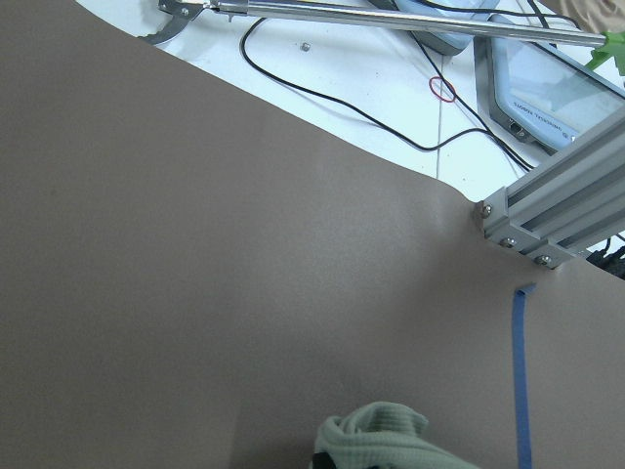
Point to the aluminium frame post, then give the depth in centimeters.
column 547, row 211, 28.8 centimeters

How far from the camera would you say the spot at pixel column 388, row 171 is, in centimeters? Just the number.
31.0

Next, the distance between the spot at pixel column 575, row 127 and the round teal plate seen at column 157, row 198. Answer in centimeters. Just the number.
no round teal plate in view

